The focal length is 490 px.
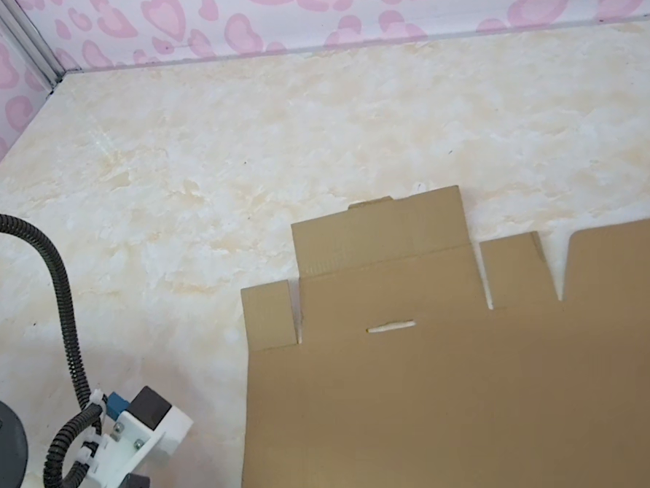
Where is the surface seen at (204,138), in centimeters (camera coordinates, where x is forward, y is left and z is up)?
(60.9, 15.5, 12.4)

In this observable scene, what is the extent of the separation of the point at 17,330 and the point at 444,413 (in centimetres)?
44.7

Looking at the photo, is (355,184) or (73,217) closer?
(355,184)

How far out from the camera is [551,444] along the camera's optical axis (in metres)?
0.33

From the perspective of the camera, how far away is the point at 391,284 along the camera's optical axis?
1.383 ft

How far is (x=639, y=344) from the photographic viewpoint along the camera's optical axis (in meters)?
0.35

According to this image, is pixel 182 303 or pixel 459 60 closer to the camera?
pixel 182 303

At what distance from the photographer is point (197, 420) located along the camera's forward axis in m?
0.39

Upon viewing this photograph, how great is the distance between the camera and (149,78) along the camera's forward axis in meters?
0.73

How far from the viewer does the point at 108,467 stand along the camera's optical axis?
29.0 centimetres

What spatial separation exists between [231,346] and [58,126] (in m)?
0.51

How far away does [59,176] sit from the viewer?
64.8 cm

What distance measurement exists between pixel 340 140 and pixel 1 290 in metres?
0.43

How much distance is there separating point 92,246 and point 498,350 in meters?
0.44

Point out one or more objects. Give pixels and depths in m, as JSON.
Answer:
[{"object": "paper box", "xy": [568, 408], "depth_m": 0.336}]

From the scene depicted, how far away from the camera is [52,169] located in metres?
0.66

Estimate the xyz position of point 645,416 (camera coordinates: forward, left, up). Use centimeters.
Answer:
(32.4, -19.8, -10.2)

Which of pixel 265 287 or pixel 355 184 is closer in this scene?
pixel 265 287
